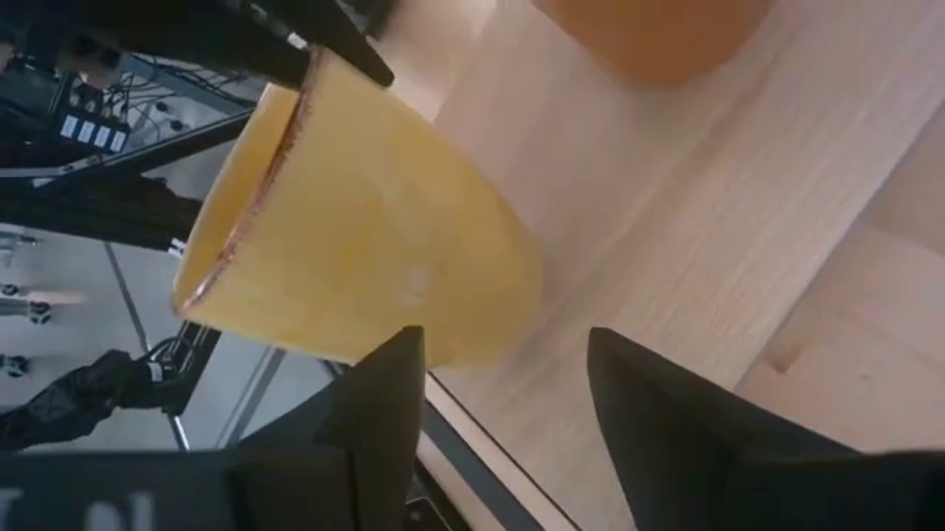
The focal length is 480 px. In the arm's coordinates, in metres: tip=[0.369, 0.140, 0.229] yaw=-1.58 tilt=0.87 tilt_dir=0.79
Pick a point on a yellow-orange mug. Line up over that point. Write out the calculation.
Yellow-orange mug: pixel (369, 235)
Where the gripper would land: (657, 356)
Offset right in the image: about -0.038 m
Offset up in the image: about 0.031 m
Image right, in the arm's axes = (cos(yaw), sin(yaw)) = (cos(-1.58), sin(-1.58)) = (-0.009, -1.000)
Image up, in the arm's axes = (-sin(yaw), cos(yaw)) = (1.000, -0.009)
Move = offset right * image right + offset up * image up = -0.038 * (-0.009, -1.000) + 0.031 * (1.000, -0.009) = (0.031, 0.038) m
Target = tip + move = (0.369, 0.140) + (0.031, 0.038) = (0.400, 0.178) m
Distance to move = sqrt(0.031^2 + 0.038^2) = 0.049 m
Already lined up (within 0.02 m)? 0.049 >= 0.02, so no
